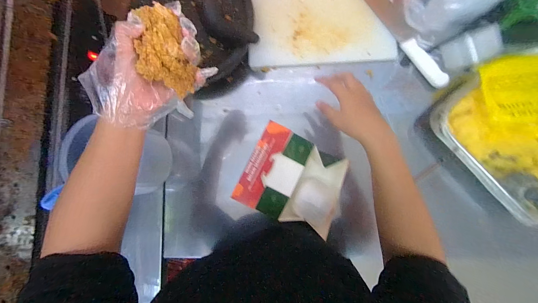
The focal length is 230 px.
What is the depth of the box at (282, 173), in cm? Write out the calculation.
Edges: (249, 158), (339, 203)
Actual span ≈ 20.8 cm
Apparent span = √((339 − 249)² + (203 − 158)²) = 101 px
Depth = focal length × actual span ÷ apparent span = 230 × 20.8 ÷ 101 = 47.4 cm
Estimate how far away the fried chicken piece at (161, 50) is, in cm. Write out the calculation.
Edges: (145, 5), (181, 99)
Actual span ≈ 13.7 cm
Apparent span = √((181 − 145)² + (99 − 5)²) = 101 px
Depth = focal length × actual span ÷ apparent span = 230 × 13.7 ÷ 101 = 31.2 cm
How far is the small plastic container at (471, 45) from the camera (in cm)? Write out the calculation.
Edges: (442, 60), (501, 35)
Actual span ≈ 13.6 cm
Apparent span = √((501 − 442)² + (60 − 35)²) = 64 px
Depth = focal length × actual span ÷ apparent span = 230 × 13.6 ÷ 64 = 48.9 cm
